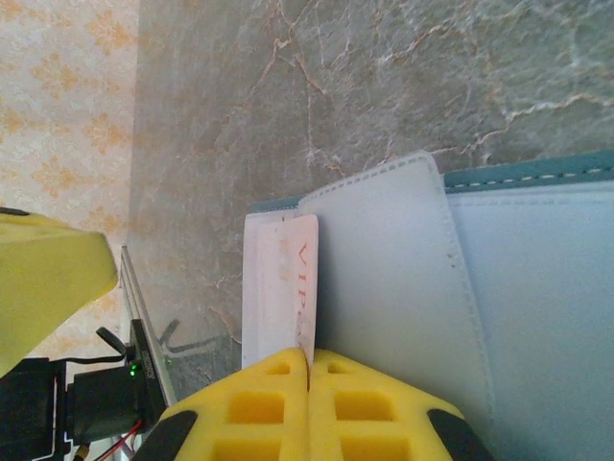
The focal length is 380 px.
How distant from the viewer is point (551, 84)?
0.061 m

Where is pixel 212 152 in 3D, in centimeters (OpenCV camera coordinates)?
(-5.6, -4.3, 21.2)

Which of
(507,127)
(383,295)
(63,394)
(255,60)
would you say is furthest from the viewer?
(63,394)

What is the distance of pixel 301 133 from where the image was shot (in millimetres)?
129

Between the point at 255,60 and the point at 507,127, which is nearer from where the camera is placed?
the point at 507,127

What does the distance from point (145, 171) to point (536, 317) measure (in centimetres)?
43.3

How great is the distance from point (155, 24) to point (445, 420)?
0.434 meters

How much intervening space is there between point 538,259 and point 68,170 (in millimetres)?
637

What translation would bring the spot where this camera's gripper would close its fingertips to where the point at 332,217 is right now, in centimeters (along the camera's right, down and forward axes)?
(0.6, -3.8, 1.4)

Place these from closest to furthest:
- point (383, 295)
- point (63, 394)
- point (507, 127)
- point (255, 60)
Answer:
point (507, 127)
point (383, 295)
point (255, 60)
point (63, 394)

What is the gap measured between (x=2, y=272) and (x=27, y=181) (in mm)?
560

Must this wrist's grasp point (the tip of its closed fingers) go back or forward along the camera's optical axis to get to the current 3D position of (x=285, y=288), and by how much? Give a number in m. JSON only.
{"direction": "forward", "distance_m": 0.023}

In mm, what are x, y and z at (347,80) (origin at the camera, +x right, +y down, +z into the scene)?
(11, -42, 107)

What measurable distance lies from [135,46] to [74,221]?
0.920 ft

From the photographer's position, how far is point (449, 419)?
0.061 metres

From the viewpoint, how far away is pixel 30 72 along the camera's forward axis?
0.497m

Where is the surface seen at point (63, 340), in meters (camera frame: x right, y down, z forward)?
(-0.414, 0.189, 0.623)

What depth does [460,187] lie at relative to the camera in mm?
75

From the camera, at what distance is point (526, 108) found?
0.211 feet

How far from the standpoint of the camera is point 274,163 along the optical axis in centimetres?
14.6

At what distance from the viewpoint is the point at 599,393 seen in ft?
0.174

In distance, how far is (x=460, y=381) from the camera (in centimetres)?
7.1

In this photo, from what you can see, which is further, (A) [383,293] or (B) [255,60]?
(B) [255,60]

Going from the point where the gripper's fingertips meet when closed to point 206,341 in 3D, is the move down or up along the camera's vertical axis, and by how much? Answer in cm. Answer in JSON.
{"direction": "down", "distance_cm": 3.2}

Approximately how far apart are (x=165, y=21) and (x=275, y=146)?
10.85 inches

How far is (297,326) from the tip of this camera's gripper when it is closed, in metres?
0.013

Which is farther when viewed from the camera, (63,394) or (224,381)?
(63,394)
